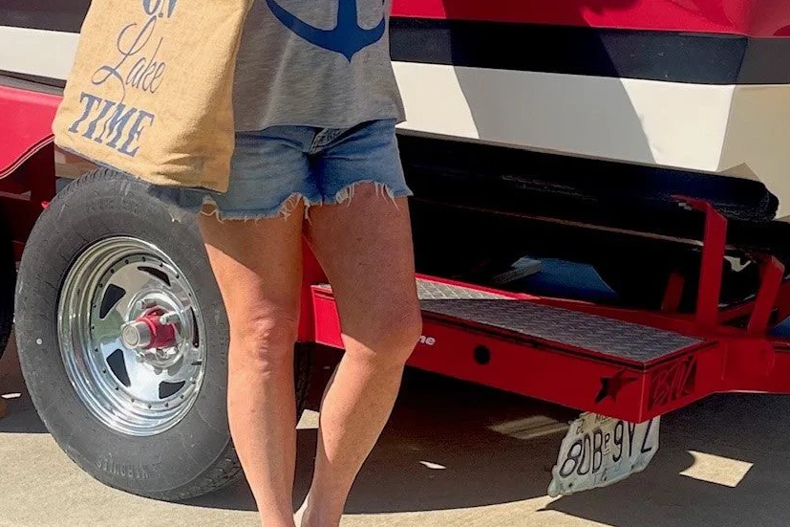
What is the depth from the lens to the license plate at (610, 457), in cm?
330.7
